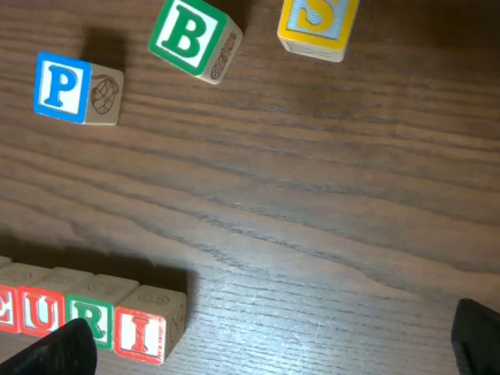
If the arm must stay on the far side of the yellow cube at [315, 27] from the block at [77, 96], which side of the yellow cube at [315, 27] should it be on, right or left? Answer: right
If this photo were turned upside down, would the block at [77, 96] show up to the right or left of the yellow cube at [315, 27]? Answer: right
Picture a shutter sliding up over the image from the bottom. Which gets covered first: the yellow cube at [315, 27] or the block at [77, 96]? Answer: the block
